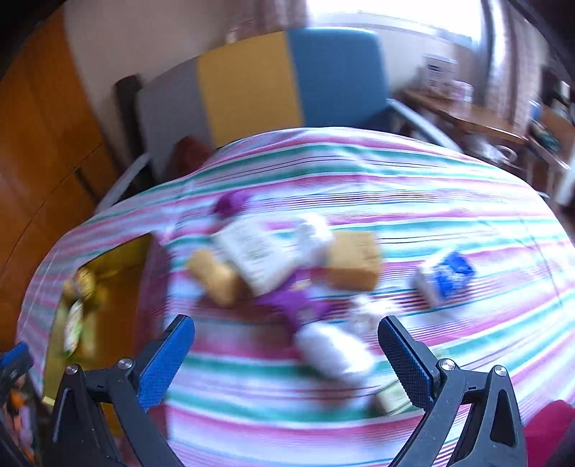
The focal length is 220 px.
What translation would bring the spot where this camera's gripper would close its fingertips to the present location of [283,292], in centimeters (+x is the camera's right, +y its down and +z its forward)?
(-0.3, 0.3, 8.0)

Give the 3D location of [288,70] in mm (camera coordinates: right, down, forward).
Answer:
(9, -682, 627)

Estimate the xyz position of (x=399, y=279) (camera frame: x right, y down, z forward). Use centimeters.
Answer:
(13.2, 3.3, 23.4)

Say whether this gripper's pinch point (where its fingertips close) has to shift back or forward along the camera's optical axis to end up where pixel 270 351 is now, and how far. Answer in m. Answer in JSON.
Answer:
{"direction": "forward", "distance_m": 0.078}

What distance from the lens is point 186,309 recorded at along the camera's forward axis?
0.825ft

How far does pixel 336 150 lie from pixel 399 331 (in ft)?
1.175

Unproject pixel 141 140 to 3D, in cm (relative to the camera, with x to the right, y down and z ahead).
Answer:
(-74.9, -57.6, 85.7)

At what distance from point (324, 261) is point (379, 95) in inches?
32.55

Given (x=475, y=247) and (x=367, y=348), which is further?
(x=475, y=247)

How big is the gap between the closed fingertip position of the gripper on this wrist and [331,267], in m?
0.104

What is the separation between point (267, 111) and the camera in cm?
74.0

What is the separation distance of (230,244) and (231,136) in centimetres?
75.9

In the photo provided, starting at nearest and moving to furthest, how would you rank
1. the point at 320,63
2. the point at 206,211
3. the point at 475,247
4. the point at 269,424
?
1. the point at 269,424
2. the point at 475,247
3. the point at 206,211
4. the point at 320,63

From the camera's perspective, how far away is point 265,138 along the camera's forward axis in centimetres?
43.2

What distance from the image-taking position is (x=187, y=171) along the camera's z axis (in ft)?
2.481

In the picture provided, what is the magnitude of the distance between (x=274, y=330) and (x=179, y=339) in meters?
0.142

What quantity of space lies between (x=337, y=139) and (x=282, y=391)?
40.6cm

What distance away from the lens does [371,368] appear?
0.179m

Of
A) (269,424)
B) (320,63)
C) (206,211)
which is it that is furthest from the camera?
(320,63)

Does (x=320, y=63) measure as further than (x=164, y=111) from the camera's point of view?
No

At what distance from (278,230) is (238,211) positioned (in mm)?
72

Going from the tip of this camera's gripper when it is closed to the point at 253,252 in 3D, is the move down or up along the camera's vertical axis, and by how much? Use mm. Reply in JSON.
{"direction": "up", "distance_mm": 36}

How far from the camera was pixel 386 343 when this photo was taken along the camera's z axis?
0.314 ft

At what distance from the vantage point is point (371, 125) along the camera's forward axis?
73.7 centimetres

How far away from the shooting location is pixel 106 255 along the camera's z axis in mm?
292

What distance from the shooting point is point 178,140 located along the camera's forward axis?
825 mm
